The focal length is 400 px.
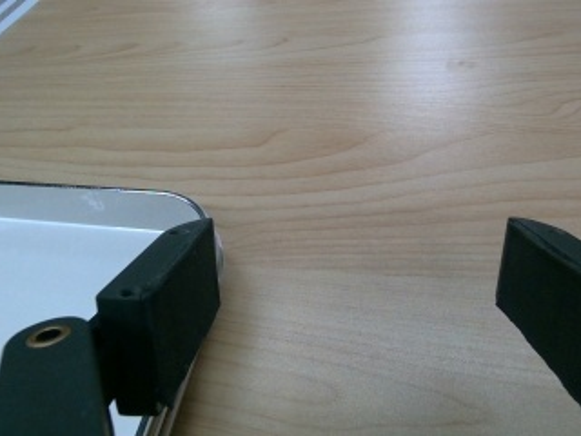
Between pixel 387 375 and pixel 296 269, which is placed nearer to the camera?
pixel 387 375

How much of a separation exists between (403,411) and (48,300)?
0.489 feet

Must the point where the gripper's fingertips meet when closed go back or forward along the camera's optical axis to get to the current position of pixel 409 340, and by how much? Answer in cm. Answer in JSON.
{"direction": "forward", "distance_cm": 2.9}

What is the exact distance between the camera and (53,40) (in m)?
0.34

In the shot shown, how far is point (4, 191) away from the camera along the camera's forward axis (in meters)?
0.19

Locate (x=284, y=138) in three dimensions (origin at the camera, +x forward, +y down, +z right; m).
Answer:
(0.217, -0.043, -0.003)

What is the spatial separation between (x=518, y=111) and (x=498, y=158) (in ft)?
0.12

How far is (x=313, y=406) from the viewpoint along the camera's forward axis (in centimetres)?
13.4

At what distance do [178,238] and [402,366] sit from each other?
0.09 metres

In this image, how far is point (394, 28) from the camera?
0.874 ft

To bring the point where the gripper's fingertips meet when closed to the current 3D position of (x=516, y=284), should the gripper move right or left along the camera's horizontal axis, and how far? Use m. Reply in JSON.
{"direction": "right", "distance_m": 0.032}

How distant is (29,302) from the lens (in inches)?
6.90

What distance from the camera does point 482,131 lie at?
0.20 m

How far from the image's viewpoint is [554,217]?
158 millimetres

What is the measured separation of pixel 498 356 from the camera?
0.13 meters

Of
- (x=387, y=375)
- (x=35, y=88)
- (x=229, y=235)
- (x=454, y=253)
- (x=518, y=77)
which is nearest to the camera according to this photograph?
(x=387, y=375)

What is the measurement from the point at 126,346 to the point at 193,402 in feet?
0.28

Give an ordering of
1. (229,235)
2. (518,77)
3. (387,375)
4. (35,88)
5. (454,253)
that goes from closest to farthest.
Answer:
(387,375) → (454,253) → (229,235) → (518,77) → (35,88)

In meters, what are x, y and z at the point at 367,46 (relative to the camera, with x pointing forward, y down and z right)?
(0.258, -0.114, 0.052)

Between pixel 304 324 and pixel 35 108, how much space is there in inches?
9.60

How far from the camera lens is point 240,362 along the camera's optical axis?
148mm

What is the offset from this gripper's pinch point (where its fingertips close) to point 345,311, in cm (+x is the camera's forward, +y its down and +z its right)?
(4.1, 3.0, 0.3)

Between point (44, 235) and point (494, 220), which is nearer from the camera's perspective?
point (494, 220)

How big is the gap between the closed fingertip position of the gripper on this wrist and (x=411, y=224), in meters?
0.07

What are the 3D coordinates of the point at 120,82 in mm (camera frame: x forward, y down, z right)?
(281, -93, -115)

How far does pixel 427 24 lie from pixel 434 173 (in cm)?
13.9

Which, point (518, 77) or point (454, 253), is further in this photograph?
point (518, 77)
